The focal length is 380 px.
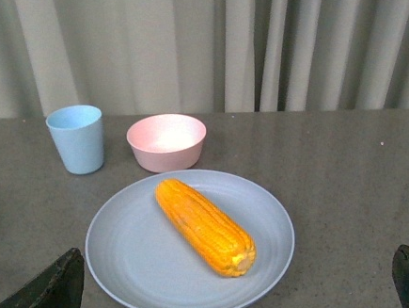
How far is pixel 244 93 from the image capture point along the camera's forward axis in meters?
0.706

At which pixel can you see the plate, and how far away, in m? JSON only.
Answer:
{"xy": [150, 264], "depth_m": 0.393}

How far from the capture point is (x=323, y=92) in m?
0.732

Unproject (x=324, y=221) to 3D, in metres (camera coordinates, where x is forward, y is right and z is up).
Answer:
(0.455, 0.148, -0.083)

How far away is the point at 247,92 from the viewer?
2.316ft

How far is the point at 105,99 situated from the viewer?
2.424ft

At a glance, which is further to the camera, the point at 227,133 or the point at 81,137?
the point at 227,133

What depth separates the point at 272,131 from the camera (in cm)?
67.2

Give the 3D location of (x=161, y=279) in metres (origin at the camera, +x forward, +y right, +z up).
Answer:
(0.377, -0.044, -0.128)

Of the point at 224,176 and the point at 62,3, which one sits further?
the point at 62,3

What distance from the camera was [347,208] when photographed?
47.8 centimetres

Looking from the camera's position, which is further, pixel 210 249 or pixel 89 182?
pixel 89 182

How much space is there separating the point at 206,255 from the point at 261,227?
0.294 feet

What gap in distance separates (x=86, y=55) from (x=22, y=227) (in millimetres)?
357

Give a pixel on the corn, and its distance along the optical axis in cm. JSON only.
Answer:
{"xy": [205, 226], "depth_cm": 38.4}

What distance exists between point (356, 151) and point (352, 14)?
23.1 cm

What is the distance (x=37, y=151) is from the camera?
62.3cm

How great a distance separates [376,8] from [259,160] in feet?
1.142

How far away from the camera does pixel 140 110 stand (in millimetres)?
734
